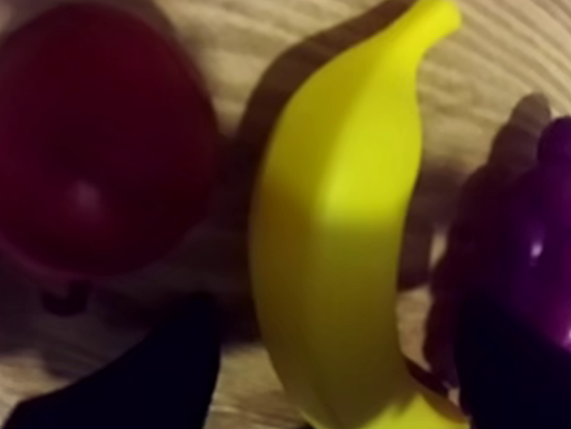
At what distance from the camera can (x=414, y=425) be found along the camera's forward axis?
143mm

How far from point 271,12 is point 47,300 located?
0.321 ft

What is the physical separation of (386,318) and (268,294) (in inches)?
1.16

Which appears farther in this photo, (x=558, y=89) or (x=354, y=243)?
(x=558, y=89)

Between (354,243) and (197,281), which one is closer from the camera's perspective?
(354,243)

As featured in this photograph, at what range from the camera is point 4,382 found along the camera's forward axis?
0.431 feet

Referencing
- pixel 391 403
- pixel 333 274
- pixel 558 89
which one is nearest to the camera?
pixel 333 274

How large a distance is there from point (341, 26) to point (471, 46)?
43 millimetres

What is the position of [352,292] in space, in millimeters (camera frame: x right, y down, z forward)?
(15, 18, 114)

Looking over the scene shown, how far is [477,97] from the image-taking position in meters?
0.147

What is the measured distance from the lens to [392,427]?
0.137 meters

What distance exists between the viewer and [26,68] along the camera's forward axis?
7.9 cm

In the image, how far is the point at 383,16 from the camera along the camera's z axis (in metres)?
0.129

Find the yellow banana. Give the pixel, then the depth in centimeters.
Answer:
(336, 226), 10.8 centimeters

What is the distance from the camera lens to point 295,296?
114 millimetres

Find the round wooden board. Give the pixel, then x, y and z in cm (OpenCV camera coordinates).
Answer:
[282, 18], at (-0.1, -5.0, 12.2)

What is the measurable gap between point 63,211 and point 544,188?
0.408ft

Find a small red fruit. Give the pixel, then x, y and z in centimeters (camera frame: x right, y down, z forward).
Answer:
(88, 135), at (-3.4, -1.3, 8.1)

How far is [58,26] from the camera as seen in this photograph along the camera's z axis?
8.2cm

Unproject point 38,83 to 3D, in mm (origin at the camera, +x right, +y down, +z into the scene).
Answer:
(-43, -22, 78)
